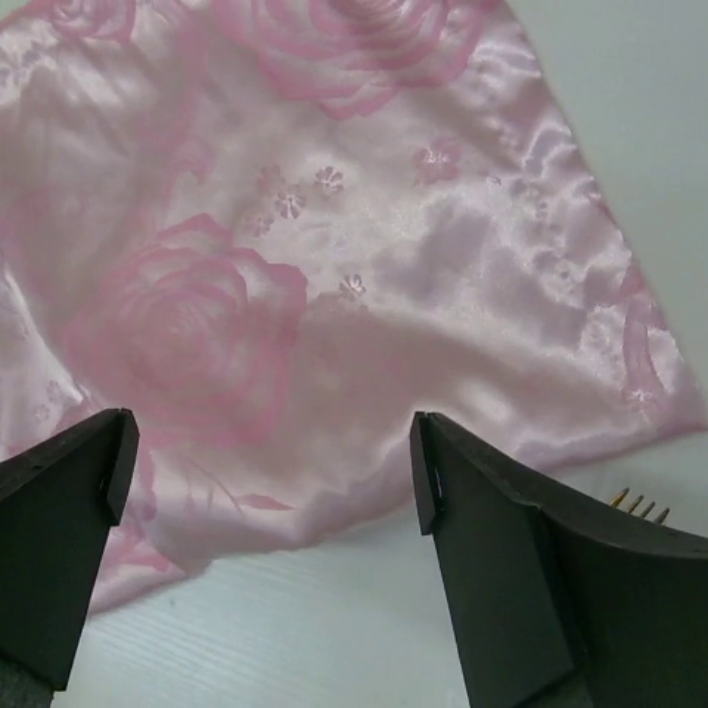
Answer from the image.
What is the forward (approach-axis) distance from the jaw tips to the gold fork at [623, 494]?
~0.037 m
What is the forward (approach-axis) distance from the jaw tips to the cloth at [275, 227]?
~0.175 m
Sideways, where's the gold fork at [623, 494] compared to the fingertips?
right by 0.155 m
Does the hand's line of travel pass the cloth at [275, 227] at a distance of 0.03 m or less? Return a boolean.
false
